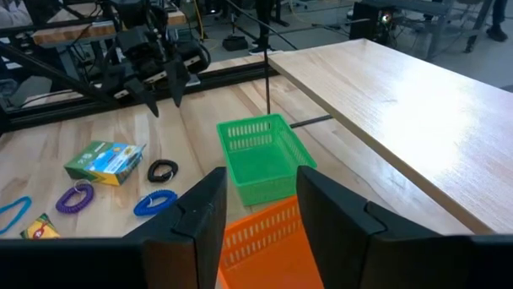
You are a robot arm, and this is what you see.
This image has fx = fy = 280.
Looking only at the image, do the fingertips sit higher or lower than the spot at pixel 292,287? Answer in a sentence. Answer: The fingertips are higher in the image.
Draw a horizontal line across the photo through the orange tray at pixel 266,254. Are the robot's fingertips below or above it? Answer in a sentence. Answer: The robot's fingertips appear above the orange tray at pixel 266,254 in the photo.
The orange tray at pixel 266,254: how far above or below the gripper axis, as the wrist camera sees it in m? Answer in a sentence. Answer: Shift 0.184 m down to line up.
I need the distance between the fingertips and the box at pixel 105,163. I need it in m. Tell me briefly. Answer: About 0.400 m from the box at pixel 105,163.
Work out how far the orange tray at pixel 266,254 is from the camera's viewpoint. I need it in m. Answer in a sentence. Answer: It's about 0.316 m away.
